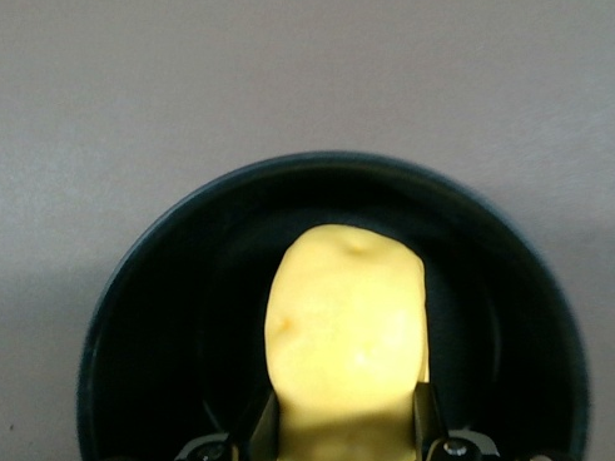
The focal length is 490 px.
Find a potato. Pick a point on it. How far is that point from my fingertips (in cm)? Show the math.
Where the fingertips would meet: at (345, 407), depth ≈ 16.4 cm
Potato: at (345, 313), depth ≈ 15.1 cm
Forward = object depth - fingertip depth = 15.1 - 16.4 = -1.3 cm
Right of the fingertips ≈ 0.1 cm
Down from the fingertips ≈ -3.4 cm
Total distance = √(forward² + right² + down²) = √((-1.3)² + 0.1² + (-3.4)²) = 3.6 cm
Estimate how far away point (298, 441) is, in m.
0.144
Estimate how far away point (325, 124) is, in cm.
23.9
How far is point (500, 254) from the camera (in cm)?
19.7
